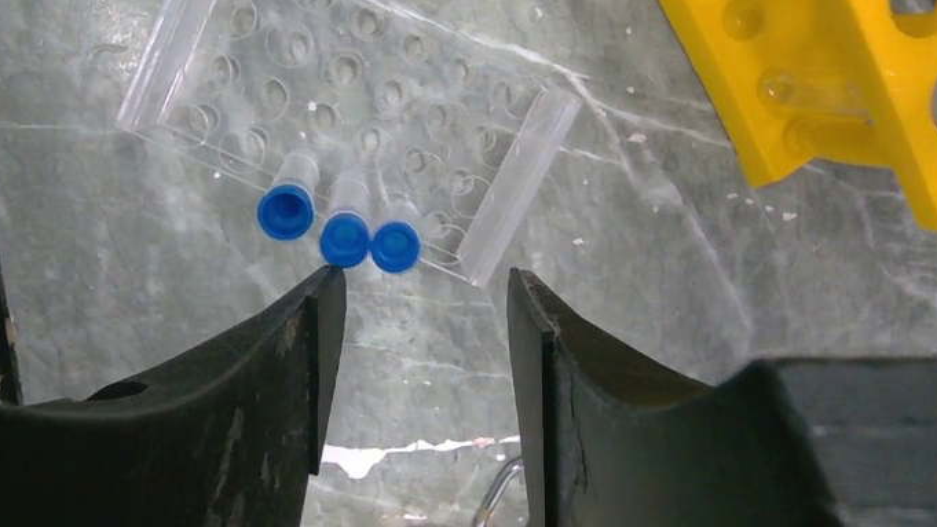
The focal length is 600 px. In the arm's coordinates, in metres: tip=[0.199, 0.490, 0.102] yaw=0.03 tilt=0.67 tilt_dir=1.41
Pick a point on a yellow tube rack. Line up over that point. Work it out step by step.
Yellow tube rack: at (875, 30)
Where the gripper would land: (402, 204)
Error right in the image ≈ 0.117 m
Error up in the image ≈ 0.061 m
Image right, in the arm's axes = (cos(yaw), sin(yaw)) = (cos(0.03), sin(0.03)) = (1.000, 0.030)
Image up, in the arm's axes = (-sin(yaw), cos(yaw)) = (-0.030, 1.000)
Move = error right × image right + error up × image up = 0.117 × (1.000, 0.030) + 0.061 × (-0.030, 1.000) = (0.115, 0.065) m
Target = tip + move = (0.199, 0.490) + (0.115, 0.065) = (0.314, 0.555) m
Length of the move = √(0.115² + 0.065²) = 0.132 m
Lined up already (within 0.02 m)? 0.132 ≥ 0.02, so no
